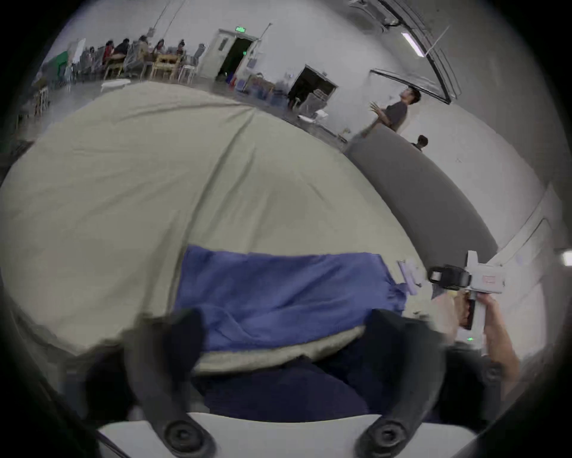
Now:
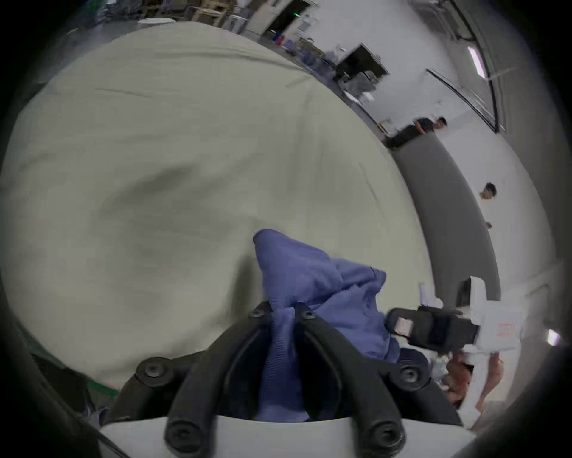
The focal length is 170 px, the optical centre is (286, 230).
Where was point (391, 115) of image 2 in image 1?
[347, 125]
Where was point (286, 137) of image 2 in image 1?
[214, 162]
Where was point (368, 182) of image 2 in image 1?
[310, 181]
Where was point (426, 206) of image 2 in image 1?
[393, 191]
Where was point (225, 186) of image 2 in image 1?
[161, 200]
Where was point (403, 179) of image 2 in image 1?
[365, 175]
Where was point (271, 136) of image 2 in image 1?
[200, 163]
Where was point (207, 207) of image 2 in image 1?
[149, 214]
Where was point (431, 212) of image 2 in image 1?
[399, 195]
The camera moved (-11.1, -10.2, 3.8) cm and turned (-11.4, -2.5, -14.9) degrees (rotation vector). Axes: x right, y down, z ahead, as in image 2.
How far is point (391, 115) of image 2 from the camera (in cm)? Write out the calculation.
In image 1: (347, 125)
Lens distortion: too large to triangulate
Depth by eye ≈ 551.0 cm
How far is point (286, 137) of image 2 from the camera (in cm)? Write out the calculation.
In image 1: (214, 162)
Lens distortion: too large to triangulate
Depth by eye ≈ 32.2 cm
